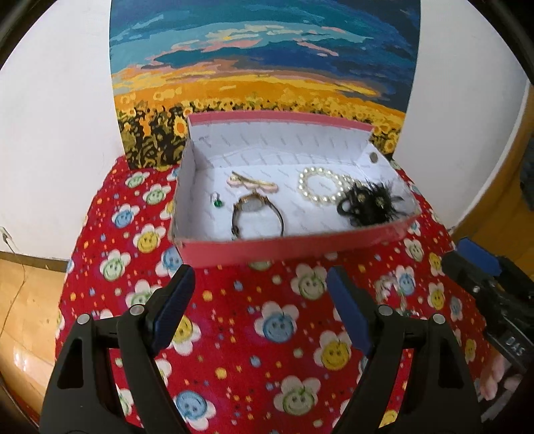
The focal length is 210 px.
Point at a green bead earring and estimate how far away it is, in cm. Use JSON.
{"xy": [217, 202], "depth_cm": 24.5}
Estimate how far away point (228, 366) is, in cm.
13.5
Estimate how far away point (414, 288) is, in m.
0.186
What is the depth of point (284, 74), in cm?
23.7
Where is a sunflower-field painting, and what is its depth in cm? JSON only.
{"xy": [332, 57], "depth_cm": 22.1}
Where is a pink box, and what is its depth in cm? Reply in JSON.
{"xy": [264, 145], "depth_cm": 29.0}
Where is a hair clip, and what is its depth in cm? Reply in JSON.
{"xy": [236, 180], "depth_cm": 27.1}
